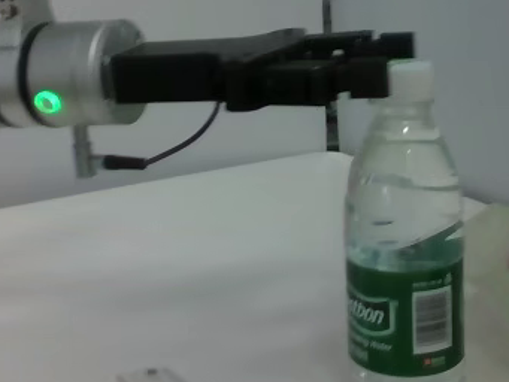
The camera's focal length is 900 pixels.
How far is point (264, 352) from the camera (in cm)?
53.9
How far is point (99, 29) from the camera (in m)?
0.490
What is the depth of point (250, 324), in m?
0.578
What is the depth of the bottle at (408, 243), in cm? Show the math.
True size ≈ 5.6 cm
Edge pixels: (347, 245), (462, 242)
Apparent size = √((462 - 347)² + (245 - 242)²) = 115 px
Depth = focal length × true size / apparent size = 900 × 5.6 / 115 = 43.8 cm
